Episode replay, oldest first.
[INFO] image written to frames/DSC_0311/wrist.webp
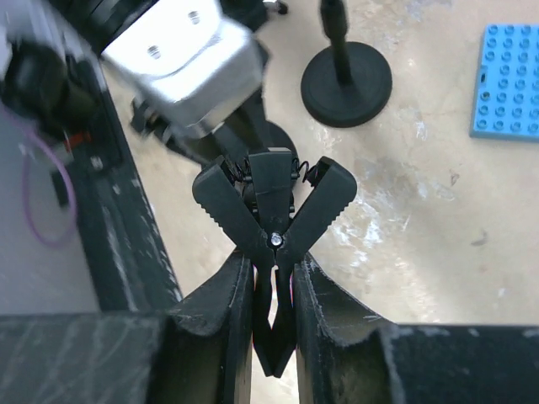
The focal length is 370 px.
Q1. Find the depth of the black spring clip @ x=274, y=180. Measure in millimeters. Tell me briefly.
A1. Looks like 124 millimeters.

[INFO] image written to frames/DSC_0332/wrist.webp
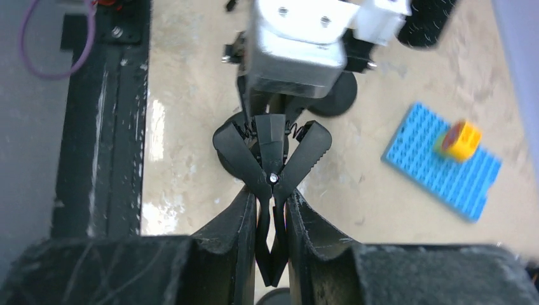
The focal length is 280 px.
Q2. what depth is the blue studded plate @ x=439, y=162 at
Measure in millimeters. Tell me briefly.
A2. The blue studded plate @ x=439, y=162 sits about 470 millimeters away.

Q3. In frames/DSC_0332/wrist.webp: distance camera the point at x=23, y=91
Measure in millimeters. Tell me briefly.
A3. Maybe 401 millimeters.

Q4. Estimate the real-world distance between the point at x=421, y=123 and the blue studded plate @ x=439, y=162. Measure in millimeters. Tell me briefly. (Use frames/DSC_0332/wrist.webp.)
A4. That's roughly 73 millimeters.

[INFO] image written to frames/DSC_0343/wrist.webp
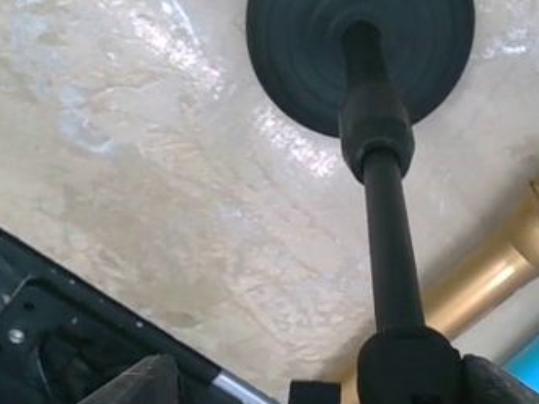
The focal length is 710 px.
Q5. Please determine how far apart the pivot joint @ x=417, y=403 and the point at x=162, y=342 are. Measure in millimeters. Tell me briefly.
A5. They're about 331 millimeters apart.

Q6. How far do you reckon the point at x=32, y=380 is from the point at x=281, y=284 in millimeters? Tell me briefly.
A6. Roughly 169 millimeters in a straight line.

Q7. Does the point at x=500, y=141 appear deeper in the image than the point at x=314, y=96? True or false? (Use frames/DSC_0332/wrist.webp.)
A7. true

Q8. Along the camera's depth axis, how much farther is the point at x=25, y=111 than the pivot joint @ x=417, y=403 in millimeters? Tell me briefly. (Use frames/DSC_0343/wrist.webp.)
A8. Roughly 254 millimeters farther from the camera.

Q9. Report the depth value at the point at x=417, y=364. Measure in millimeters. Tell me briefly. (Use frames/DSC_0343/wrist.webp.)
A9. It's 139 millimeters away.

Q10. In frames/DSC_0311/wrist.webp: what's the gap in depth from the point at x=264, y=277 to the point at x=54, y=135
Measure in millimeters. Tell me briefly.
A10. 418 millimeters.

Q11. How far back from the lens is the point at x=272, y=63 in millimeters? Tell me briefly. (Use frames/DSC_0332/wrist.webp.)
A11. It's roughly 123 millimeters from the lens.

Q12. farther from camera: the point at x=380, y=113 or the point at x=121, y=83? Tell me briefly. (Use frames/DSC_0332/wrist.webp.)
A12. The point at x=380, y=113 sits farther back.

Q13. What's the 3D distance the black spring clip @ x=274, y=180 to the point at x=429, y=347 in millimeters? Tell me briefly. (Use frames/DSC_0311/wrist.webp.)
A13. The distance is about 95 millimeters.

